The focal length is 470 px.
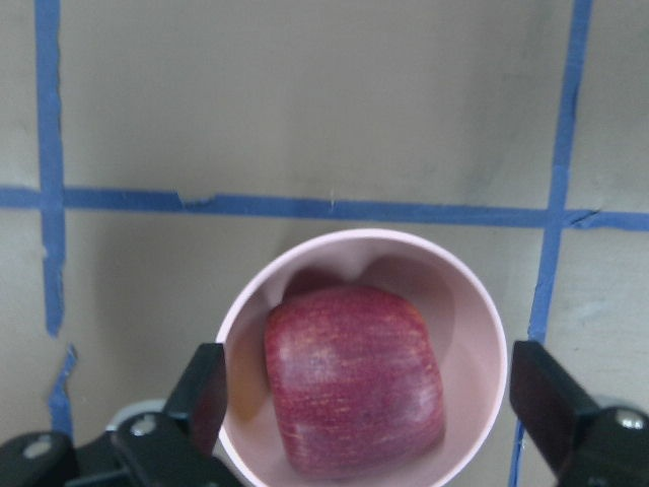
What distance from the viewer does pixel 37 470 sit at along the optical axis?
0.286 feet

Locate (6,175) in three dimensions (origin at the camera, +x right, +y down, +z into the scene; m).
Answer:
(-0.142, -0.029, 0.206)

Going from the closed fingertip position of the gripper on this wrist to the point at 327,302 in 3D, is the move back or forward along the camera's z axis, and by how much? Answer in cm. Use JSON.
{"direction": "forward", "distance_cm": 3.1}

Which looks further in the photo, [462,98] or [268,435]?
[462,98]

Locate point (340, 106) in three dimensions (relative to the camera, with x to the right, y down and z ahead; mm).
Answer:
(4, -63, 221)

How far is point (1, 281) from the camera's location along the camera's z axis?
213 mm

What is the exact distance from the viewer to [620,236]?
10.01 inches

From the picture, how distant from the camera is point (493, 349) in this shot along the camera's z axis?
20.0 cm

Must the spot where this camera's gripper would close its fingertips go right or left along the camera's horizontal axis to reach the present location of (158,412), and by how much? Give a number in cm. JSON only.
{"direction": "left", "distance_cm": 5.1}

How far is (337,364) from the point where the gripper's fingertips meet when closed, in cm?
2.2

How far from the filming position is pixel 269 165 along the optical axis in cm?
22.1

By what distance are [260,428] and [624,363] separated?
0.684 ft

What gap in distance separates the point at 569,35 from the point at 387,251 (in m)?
0.142

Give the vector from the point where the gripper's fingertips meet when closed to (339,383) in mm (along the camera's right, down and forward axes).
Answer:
(-9, 14, 17)

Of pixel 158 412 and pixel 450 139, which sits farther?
pixel 450 139

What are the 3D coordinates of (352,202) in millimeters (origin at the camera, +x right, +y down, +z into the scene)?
(10, -19, 230)

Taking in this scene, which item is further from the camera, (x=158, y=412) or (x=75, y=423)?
(x=75, y=423)

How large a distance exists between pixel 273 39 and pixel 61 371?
0.183 meters

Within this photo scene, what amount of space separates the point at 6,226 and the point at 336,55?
166 millimetres

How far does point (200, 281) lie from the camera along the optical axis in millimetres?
226

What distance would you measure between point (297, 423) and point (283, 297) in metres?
0.056

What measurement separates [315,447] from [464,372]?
7.9 cm

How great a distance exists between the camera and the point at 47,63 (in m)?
0.201

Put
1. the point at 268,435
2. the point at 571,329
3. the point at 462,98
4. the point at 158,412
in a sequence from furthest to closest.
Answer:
the point at 571,329 → the point at 462,98 → the point at 268,435 → the point at 158,412

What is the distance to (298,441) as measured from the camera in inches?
6.94

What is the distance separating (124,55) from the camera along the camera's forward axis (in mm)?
204

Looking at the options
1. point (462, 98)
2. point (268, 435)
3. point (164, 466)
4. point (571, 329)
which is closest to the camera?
point (164, 466)
